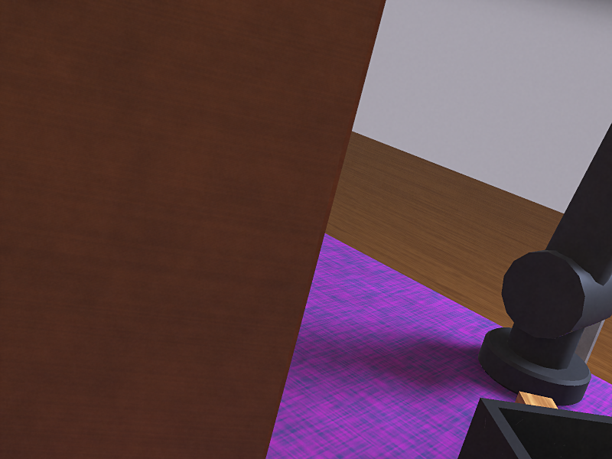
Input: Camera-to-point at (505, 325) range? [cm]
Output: 277.9
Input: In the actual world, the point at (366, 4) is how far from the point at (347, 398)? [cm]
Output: 46.0
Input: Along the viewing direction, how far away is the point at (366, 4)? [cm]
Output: 35.3
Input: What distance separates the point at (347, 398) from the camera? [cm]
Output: 70.6
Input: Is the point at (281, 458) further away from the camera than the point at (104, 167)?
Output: Yes.
